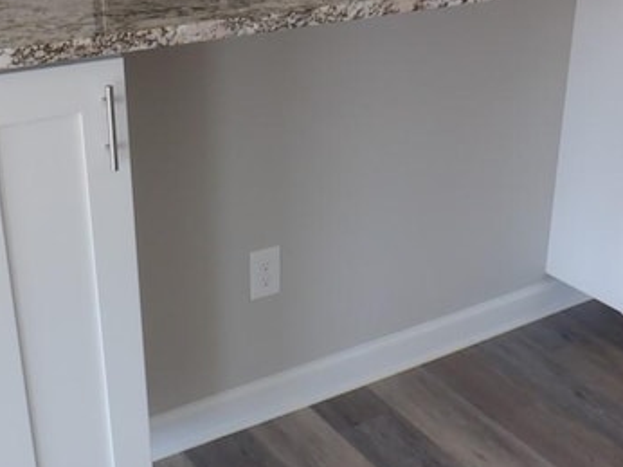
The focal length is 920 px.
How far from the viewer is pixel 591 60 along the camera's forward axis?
234 cm

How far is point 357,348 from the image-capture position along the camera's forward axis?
2338 mm

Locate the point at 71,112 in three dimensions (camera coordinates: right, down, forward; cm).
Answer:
(-35, -17, 131)

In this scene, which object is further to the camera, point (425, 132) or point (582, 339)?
point (582, 339)

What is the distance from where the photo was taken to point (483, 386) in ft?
7.79

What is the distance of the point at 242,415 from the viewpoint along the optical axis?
2.18 m

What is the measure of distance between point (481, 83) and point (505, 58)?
0.09 m

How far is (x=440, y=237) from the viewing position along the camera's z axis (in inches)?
93.1

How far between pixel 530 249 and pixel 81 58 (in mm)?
1624

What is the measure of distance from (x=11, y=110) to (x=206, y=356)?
93 cm

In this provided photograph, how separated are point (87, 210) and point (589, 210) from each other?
1530 mm

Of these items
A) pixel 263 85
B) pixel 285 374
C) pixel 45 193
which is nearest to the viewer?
pixel 45 193

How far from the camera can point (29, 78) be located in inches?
49.6

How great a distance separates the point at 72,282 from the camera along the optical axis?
1431 mm

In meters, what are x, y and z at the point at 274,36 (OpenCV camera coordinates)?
(-0.07, -0.40, 1.86)

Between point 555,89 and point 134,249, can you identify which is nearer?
point 134,249

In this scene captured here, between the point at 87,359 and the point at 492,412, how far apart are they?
3.75 ft

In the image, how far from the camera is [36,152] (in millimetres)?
1314

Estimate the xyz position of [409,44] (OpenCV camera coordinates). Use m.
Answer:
(0.22, -0.42, 2.08)

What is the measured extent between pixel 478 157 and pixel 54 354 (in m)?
1.26

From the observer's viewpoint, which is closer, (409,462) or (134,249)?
(134,249)

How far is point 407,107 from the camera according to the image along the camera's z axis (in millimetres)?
2142

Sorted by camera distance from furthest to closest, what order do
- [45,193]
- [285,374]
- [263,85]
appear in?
[285,374] → [263,85] → [45,193]
